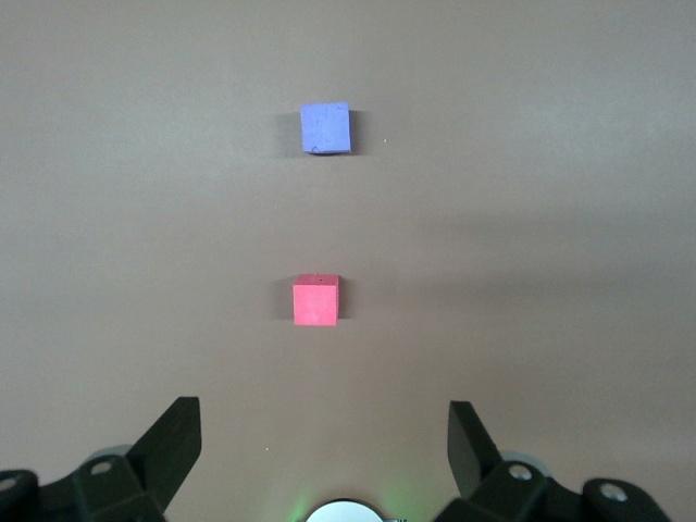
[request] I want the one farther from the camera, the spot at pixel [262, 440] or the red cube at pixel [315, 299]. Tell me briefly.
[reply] The spot at pixel [262, 440] sits farther back.
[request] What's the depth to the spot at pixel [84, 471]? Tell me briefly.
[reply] Depth: 10.1 centimeters.
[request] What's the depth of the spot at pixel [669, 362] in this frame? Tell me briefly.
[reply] I'd estimate 66.1 centimeters.
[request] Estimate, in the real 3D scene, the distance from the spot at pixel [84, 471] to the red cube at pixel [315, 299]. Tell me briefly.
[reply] Roughly 48.9 centimeters.
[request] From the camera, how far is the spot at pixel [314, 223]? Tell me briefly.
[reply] Roughly 62.3 centimeters.
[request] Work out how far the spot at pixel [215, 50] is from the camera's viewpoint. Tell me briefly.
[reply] It's roughly 57.4 centimeters from the lens.
